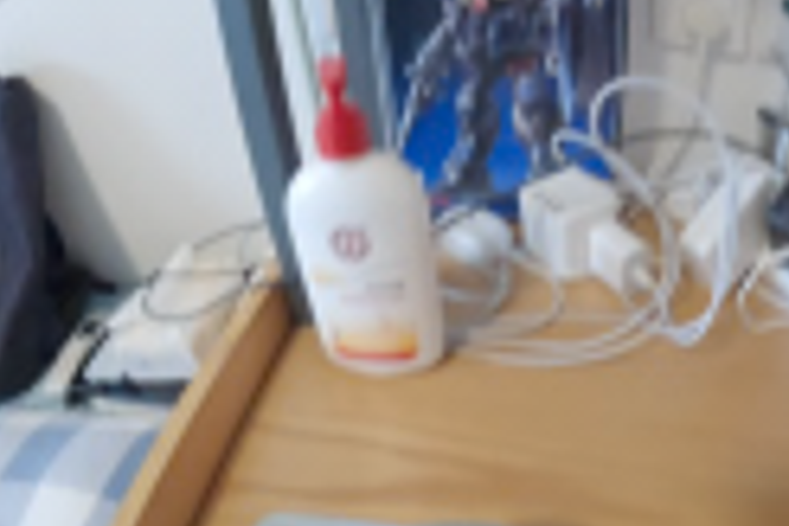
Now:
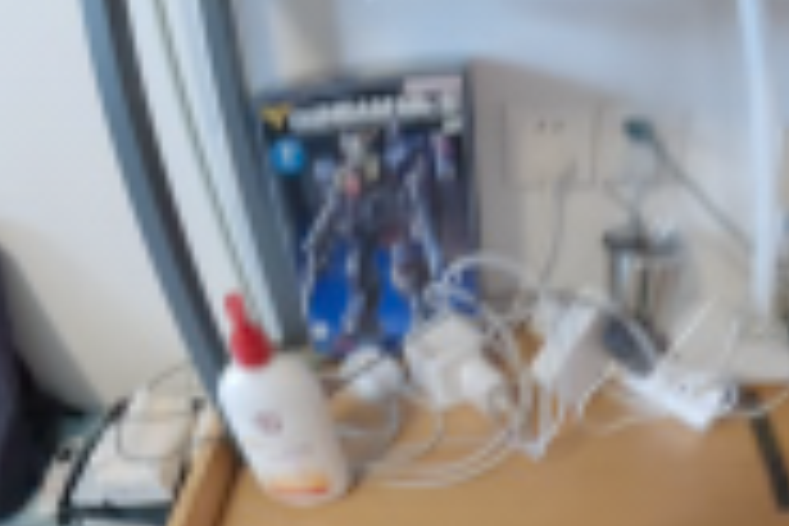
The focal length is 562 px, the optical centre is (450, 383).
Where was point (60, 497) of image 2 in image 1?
[73, 373]
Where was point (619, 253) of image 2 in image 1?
[777, 129]
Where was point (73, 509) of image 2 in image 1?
[86, 387]
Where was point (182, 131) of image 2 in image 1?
out of view
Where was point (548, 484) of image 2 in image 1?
[696, 381]
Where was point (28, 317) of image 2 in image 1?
[66, 175]
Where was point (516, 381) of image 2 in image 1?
[658, 255]
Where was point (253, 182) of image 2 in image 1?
[352, 5]
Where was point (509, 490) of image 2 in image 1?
[649, 383]
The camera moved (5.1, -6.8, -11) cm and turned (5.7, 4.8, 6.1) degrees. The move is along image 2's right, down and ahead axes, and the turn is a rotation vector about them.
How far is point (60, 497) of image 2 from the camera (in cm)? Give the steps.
Same point in image 1: (73, 373)
Lens distortion: too large to triangulate
Depth: about 63.5 cm
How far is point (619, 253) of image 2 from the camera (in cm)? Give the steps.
Same point in image 1: (777, 129)
Lens distortion: too large to triangulate
Depth: about 50.9 cm
